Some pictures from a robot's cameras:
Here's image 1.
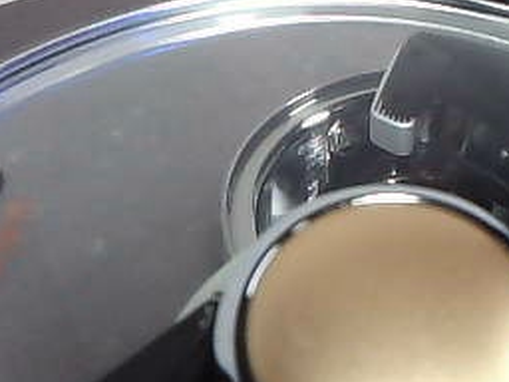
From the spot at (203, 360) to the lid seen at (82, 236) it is 7.9 cm.
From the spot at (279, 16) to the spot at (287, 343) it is 13.0 cm.
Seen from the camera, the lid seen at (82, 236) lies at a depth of 18.4 cm.
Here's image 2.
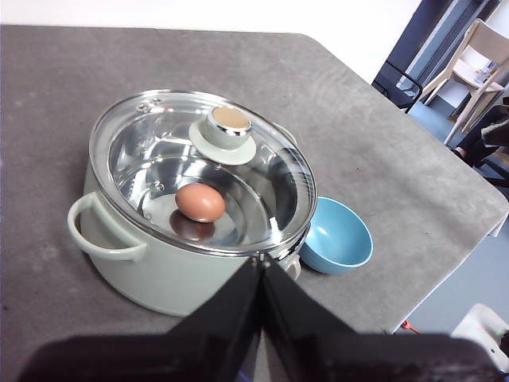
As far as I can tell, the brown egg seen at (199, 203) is 40.3 cm from the camera.
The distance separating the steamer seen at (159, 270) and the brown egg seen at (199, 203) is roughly 10.5 cm.
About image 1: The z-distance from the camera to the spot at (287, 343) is 10.2 cm.
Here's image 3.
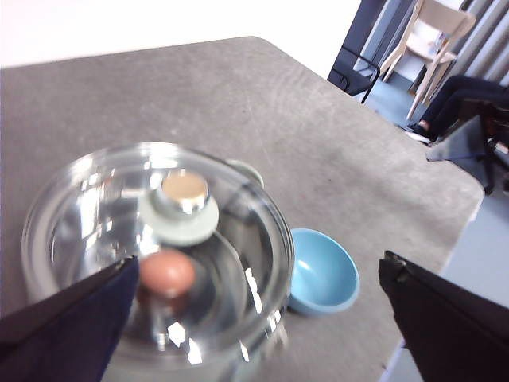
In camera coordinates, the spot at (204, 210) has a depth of 32.5 cm.
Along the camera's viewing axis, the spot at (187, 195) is 30.5 cm out.
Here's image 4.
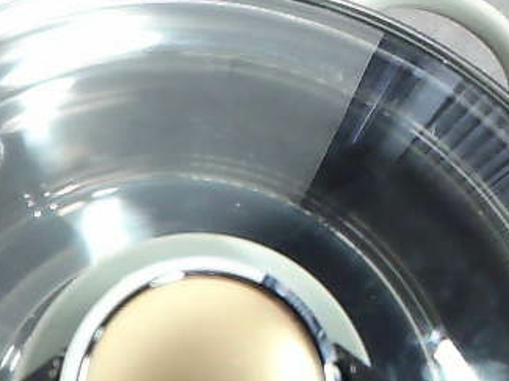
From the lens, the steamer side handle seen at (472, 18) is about 23.8 cm away.
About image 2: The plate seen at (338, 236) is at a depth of 53.9 cm.
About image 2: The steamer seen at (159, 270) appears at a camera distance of 31.7 cm.
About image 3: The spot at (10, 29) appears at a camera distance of 62.1 cm.
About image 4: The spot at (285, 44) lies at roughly 20.5 cm from the camera.
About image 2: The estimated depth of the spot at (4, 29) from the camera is 63.3 cm.
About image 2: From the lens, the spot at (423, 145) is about 90.9 cm away.
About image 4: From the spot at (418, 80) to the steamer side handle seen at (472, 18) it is 4.7 cm.
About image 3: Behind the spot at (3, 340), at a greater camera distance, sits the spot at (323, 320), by 41.5 cm.
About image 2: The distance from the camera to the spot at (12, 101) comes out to 52.5 cm.
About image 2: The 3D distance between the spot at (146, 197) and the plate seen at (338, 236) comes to 28.0 cm.
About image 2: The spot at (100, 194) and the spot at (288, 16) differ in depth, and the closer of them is the spot at (100, 194).
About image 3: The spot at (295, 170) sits 69.8 cm from the camera.
